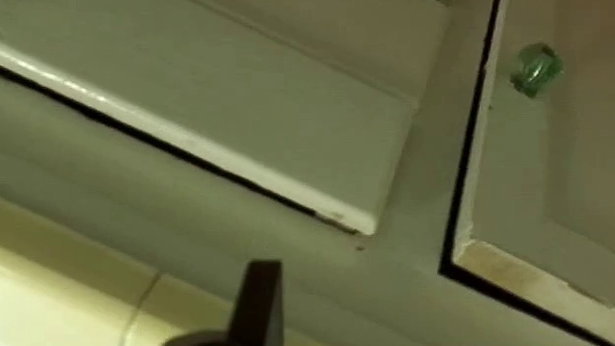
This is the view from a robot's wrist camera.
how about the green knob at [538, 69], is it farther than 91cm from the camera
nope
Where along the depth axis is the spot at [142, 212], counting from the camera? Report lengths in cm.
30.3cm
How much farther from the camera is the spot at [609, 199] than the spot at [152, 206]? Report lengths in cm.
11.8cm
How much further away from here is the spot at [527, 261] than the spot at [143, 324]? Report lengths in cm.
8.7cm
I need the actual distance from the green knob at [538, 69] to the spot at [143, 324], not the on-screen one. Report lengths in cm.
32.1cm
